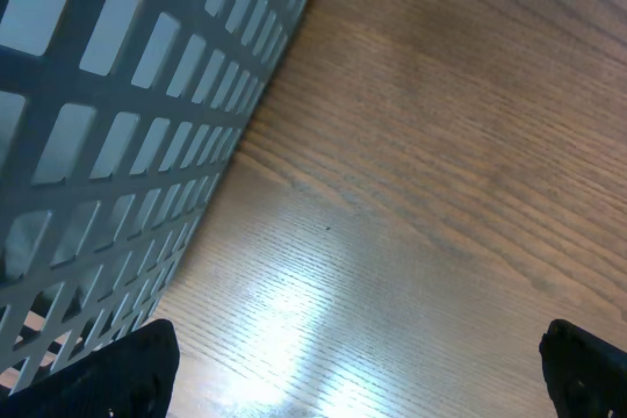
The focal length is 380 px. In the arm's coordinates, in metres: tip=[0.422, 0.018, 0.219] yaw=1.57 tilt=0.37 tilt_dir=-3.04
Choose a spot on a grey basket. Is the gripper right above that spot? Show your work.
Grey basket: pixel (127, 69)
Where the gripper would land: (365, 225)
Error right in the image ≈ -0.076 m
Error up in the image ≈ 0.076 m
Image right, in the arm's axes = (cos(yaw), sin(yaw)) = (cos(1.57), sin(1.57)) = (0.001, 1.000)
Image up, in the arm's axes = (-sin(yaw), cos(yaw)) = (-1.000, 0.001)
Move = error right × image right + error up × image up = -0.076 × (0.001, 1.000) + 0.076 × (-1.000, 0.001) = (-0.076, -0.076) m
New position = tip + move = (0.422, 0.018) + (-0.076, -0.076) = (0.346, -0.058) m
Distance to move = √((-0.076)² + (-0.076)²) = 0.107 m
Lined up (within 0.02 m)? 0.107 ≥ 0.02, so no
